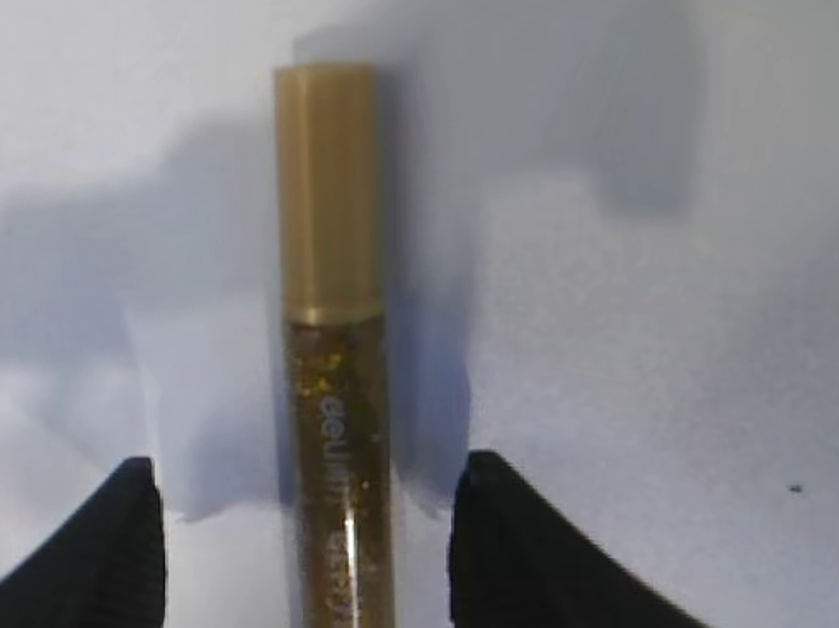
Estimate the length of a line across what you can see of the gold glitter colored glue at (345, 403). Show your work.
Physical size ≈ 1.3 cm
Edge pixels: (291, 406), (385, 402)
Apparent size = √((385 − 291)² + (406 − 402)²) = 94 px
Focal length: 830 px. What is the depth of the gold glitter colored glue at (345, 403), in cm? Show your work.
Distance = focal length × physical size / apparent size = 830 × 1.3 / 94 = 11.5 cm
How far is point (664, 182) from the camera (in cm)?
11.0
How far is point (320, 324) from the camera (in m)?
0.108
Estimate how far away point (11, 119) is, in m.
0.115
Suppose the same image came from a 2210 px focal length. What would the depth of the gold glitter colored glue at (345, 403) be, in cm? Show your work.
Distance = focal length × physical size / apparent size = 2210 × 1.3 / 94 = 30.6 cm
